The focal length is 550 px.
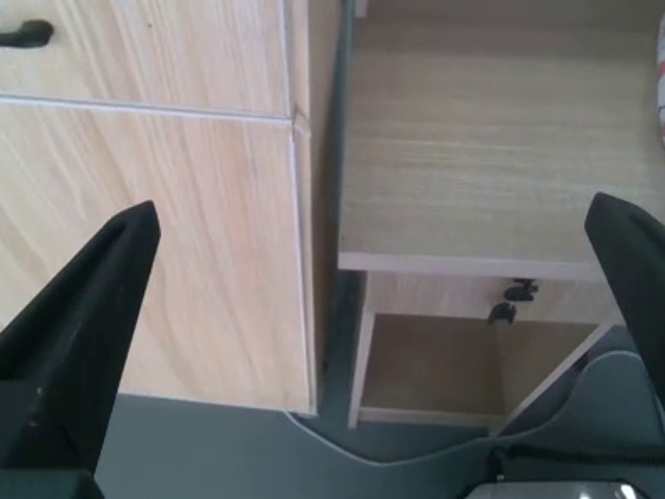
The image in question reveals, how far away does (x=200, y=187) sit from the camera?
47.2cm

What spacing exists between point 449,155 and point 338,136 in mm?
118

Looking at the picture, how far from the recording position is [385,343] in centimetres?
104.2

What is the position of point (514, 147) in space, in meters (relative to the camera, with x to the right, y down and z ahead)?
(0.174, -0.098, 0.535)

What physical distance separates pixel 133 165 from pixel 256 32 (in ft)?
0.59

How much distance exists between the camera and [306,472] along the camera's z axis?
1.03m

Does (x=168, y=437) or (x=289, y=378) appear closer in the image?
(x=289, y=378)

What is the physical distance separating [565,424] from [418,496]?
32.1 centimetres

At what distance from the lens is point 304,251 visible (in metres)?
0.55

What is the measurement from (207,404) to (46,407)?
107.9 centimetres

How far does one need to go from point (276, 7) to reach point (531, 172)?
302 mm

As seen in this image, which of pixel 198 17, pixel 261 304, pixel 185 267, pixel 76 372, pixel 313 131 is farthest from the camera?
pixel 261 304

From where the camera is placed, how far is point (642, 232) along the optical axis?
11.6 cm

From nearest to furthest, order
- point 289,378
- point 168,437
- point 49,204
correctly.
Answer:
point 49,204 < point 289,378 < point 168,437

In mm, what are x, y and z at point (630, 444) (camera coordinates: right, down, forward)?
(565, 370, 1070)

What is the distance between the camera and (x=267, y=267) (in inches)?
22.68

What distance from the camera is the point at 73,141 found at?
43.8cm

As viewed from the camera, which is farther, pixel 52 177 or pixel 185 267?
pixel 185 267

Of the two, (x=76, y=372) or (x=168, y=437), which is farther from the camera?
(x=168, y=437)

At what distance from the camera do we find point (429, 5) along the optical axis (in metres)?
0.65

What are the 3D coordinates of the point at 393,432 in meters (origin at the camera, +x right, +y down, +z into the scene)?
(0.117, 0.352, 1.075)

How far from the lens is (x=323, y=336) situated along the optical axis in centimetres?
85.1

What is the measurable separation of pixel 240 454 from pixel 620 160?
0.83 metres
